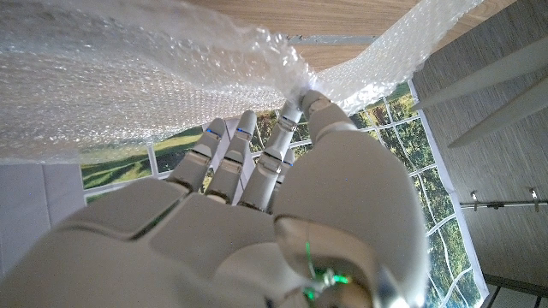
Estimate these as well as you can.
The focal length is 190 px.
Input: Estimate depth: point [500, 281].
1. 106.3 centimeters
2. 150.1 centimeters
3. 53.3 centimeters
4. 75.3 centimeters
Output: 2.
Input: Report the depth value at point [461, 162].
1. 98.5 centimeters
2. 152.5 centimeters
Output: 2.
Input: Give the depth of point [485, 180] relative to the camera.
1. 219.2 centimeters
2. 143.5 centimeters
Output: 2.
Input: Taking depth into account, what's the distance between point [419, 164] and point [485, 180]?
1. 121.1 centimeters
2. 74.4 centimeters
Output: 1.
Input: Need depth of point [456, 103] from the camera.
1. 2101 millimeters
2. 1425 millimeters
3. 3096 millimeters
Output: 2.
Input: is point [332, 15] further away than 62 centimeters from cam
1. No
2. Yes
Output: 1.
